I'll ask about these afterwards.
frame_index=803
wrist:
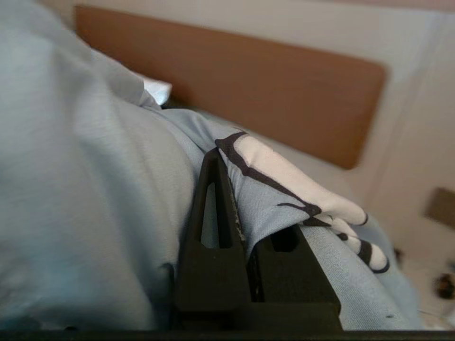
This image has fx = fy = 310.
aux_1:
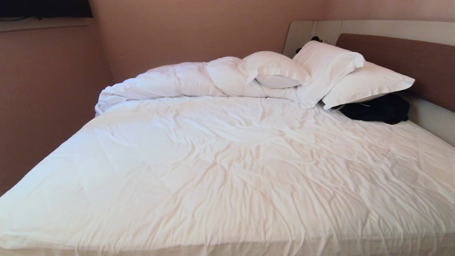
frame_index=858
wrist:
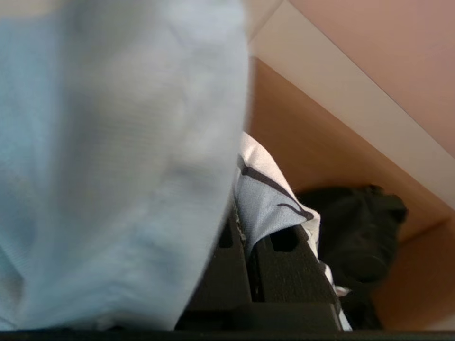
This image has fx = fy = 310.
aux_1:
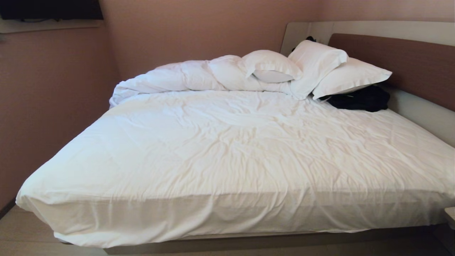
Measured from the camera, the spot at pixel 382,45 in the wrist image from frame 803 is 0.697 m away.
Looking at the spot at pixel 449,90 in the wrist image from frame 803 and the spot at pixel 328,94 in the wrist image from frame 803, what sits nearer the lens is the spot at pixel 449,90 in the wrist image from frame 803.
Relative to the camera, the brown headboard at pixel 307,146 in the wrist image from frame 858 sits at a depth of 0.782 m.
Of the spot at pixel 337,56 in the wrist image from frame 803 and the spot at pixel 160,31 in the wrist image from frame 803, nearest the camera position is the spot at pixel 337,56 in the wrist image from frame 803.
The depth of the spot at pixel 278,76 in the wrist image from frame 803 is 0.902 m.
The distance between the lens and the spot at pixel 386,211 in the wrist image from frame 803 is 0.837 m.
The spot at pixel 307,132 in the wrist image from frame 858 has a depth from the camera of 0.757 m.
